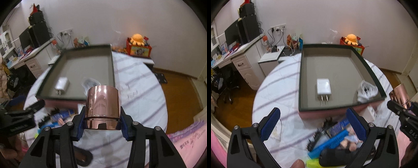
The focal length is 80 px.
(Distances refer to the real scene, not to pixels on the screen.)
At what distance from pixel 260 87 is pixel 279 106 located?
0.389ft

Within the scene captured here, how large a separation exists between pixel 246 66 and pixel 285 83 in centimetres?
87.0

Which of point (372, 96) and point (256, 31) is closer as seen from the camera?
point (372, 96)

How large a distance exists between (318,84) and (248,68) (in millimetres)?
976

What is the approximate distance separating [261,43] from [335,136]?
1271mm

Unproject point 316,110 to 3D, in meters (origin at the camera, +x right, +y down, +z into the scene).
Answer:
(0.007, 0.046, 0.141)

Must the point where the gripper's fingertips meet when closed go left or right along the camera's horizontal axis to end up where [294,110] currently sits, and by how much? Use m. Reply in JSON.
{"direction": "left", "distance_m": 0.046}

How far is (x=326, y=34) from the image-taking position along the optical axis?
3.145 ft

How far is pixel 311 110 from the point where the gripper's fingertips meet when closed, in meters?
0.01

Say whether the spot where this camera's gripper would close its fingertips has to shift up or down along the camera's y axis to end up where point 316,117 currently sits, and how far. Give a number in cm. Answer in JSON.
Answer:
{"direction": "down", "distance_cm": 4.0}

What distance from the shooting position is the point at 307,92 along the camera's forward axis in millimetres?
226

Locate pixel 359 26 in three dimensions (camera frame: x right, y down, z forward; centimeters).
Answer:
(68.6, -86.6, 77.8)

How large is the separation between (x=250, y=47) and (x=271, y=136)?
1.00m

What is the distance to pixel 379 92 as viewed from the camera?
17.4 cm

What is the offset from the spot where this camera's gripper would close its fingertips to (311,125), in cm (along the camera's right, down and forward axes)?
(-0.2, 6.0, 3.9)

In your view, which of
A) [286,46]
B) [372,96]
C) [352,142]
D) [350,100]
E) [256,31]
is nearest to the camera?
[352,142]

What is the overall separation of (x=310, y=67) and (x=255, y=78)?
0.98 metres

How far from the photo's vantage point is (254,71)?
0.79m

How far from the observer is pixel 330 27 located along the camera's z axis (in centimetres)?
87.0

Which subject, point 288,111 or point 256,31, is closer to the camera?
point 288,111

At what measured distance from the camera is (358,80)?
252 millimetres

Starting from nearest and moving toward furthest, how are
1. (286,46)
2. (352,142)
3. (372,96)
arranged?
(352,142), (372,96), (286,46)

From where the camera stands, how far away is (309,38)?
1015 mm

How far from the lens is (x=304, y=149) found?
132 mm

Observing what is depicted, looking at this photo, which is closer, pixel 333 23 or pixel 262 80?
pixel 333 23

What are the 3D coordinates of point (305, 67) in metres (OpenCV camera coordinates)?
(-0.028, -0.067, 0.293)

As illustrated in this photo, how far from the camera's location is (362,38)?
91.6 centimetres
